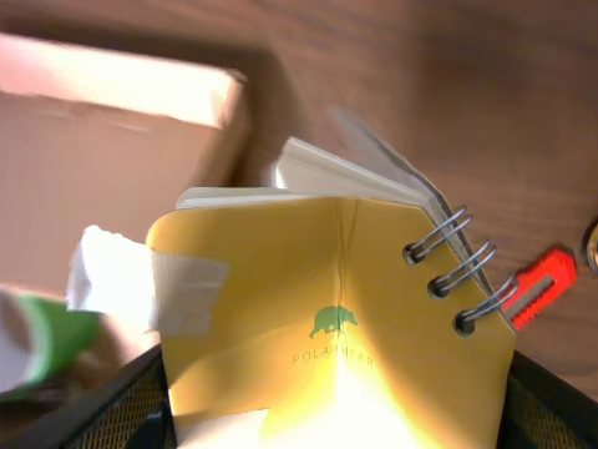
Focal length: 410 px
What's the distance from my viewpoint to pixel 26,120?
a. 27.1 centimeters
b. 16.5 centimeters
a

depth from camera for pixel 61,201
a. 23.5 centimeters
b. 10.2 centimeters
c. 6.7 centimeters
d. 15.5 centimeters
a

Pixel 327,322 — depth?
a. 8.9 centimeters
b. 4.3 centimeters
a

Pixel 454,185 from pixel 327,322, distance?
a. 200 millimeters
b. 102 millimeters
a

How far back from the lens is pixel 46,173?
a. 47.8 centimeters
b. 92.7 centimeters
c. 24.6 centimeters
c

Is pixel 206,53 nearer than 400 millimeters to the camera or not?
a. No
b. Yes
b

